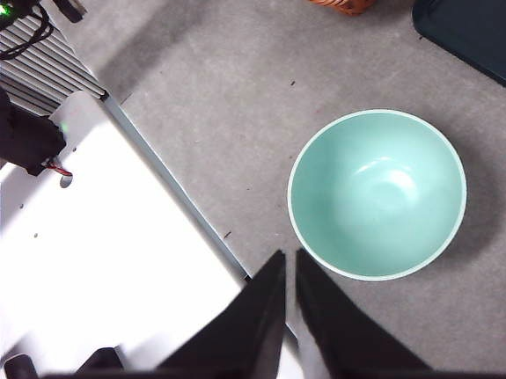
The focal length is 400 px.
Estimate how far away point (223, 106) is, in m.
0.41
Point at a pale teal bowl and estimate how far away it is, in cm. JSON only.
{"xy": [378, 191], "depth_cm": 32.2}
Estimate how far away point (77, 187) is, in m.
0.45
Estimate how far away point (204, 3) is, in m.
0.47
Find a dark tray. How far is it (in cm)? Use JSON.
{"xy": [491, 10], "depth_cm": 33.1}
